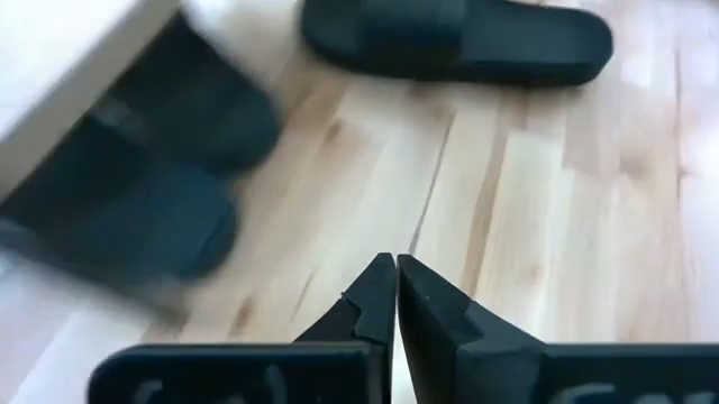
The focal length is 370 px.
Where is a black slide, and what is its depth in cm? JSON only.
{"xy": [490, 40], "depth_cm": 29.0}
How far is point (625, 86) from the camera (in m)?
0.31
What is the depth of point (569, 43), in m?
0.29
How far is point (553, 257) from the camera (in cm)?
23.8
